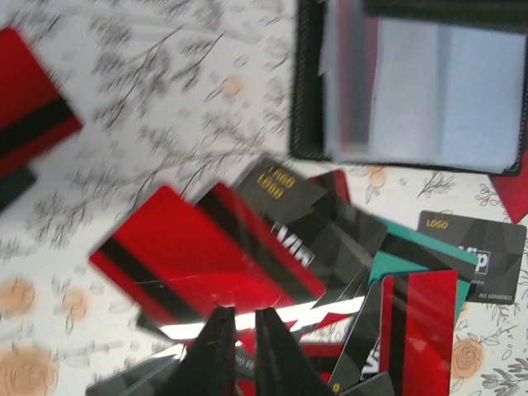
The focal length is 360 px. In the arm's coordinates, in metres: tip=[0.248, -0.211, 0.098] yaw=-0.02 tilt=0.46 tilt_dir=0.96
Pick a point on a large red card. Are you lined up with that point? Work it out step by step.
Large red card: at (181, 266)
Going straight down, the gripper lands at: (200, 256)
Error right in the image ≈ -0.010 m
Error up in the image ≈ -0.004 m
Image right, in the arm's axes = (cos(yaw), sin(yaw)) = (cos(-0.02), sin(-0.02)) = (1.000, -0.020)
Image up, in the arm's axes = (-sin(yaw), cos(yaw)) = (0.020, 1.000)
Move = error right × image right + error up × image up = -0.010 × (1.000, -0.020) + (-0.004) × (0.020, 1.000) = (-0.010, -0.004) m
Goal = tip + move = (0.248, -0.211) + (-0.010, -0.004) = (0.238, -0.215) m
Length of the move = √((-0.010)² + (-0.004)²) = 0.011 m
Lined up (within 0.02 m)? 0.011 < 0.02, so yes
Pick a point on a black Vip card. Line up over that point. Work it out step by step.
Black Vip card: at (492, 239)
Going straight down, the gripper lands at: (200, 256)
Error right in the image ≈ 0.189 m
Error up in the image ≈ -0.004 m
Image right, in the arm's axes = (cos(yaw), sin(yaw)) = (cos(-0.02), sin(-0.02)) = (1.000, -0.020)
Image up, in the arm's axes = (-sin(yaw), cos(yaw)) = (0.020, 1.000)
Move = error right × image right + error up × image up = 0.189 × (1.000, -0.020) + (-0.004) × (0.020, 1.000) = (0.189, -0.008) m
Goal = tip + move = (0.248, -0.211) + (0.189, -0.008) = (0.437, -0.219) m
Length of the move = √(0.189² + (-0.008)²) = 0.189 m
Lined up already (within 0.02 m)? 0.189 ≥ 0.02, so no
